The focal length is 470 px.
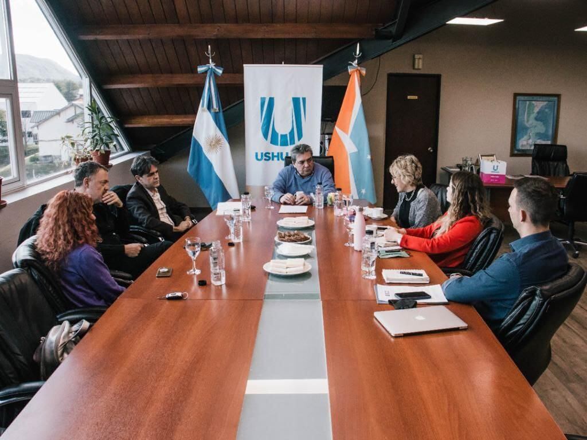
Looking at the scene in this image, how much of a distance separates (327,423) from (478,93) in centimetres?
677

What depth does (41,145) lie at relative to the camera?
165 inches

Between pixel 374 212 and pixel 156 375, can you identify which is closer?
pixel 156 375

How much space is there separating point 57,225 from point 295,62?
155 inches

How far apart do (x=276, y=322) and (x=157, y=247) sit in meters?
1.88

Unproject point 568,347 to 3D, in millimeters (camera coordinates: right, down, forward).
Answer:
(1684, 780, 2869)

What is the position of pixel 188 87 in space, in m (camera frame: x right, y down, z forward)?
(-1.21, -1.53, 5.44)

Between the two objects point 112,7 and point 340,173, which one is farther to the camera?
point 340,173

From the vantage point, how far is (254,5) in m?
4.48

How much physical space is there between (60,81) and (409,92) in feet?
15.0

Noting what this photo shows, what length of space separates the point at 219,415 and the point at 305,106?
428cm

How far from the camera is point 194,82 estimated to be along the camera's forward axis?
5184mm

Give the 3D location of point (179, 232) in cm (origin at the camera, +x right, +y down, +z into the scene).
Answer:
(-95, 11, 388)

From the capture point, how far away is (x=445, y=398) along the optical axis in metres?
1.16

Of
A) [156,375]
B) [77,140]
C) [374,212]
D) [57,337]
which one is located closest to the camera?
[156,375]

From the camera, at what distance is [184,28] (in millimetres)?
4582

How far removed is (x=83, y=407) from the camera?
1144 millimetres

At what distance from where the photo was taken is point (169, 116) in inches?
229

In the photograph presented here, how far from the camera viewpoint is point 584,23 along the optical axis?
22.1 feet

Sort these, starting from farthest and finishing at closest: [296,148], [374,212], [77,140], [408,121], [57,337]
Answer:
[408,121] → [77,140] → [296,148] → [374,212] → [57,337]

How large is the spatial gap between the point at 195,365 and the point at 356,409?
47 cm

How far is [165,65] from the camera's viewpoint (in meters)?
5.13

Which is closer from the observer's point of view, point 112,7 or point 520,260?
point 520,260
